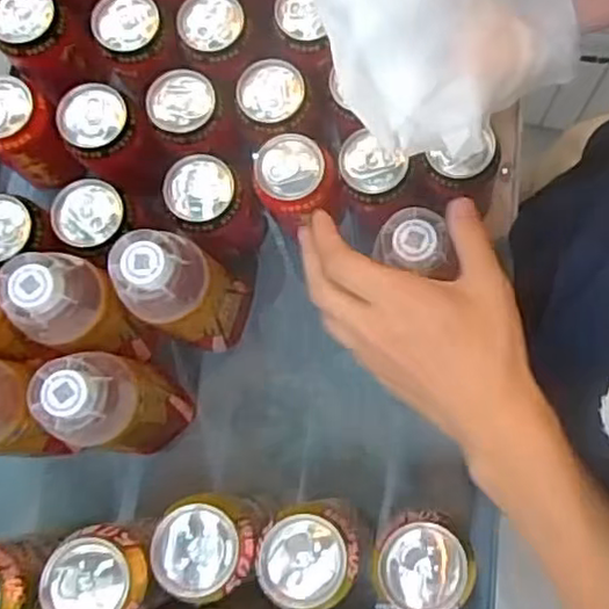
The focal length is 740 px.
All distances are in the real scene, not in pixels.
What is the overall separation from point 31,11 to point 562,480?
54.8 cm

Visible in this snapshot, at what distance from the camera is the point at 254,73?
60.7 centimetres

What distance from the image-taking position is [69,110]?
60.4 centimetres

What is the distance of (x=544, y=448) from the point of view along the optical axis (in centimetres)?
38.5

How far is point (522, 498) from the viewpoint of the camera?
0.383m

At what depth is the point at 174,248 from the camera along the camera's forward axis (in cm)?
52.2

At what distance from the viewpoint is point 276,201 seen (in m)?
0.583

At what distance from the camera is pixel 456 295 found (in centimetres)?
41.4

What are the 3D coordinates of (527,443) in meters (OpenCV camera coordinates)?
(0.121, 0.074, 0.388)

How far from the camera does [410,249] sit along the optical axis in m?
0.477

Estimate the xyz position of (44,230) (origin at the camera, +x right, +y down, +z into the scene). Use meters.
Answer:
(-0.196, -0.059, 0.600)

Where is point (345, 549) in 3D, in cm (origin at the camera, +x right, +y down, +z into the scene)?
(2.9, 15.2, 47.0)

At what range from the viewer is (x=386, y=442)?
0.630 metres

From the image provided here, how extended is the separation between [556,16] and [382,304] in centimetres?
19.2

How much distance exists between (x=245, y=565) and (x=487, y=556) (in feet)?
0.734

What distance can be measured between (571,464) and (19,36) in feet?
1.754
